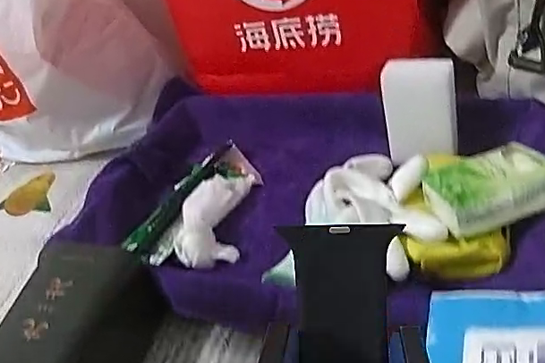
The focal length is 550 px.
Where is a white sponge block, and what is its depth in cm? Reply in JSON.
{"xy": [420, 99], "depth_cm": 39.0}
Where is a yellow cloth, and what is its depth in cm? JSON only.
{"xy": [474, 257], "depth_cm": 31.2}
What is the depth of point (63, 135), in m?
0.493
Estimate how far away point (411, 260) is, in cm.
32.2
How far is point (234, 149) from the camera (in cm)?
47.1
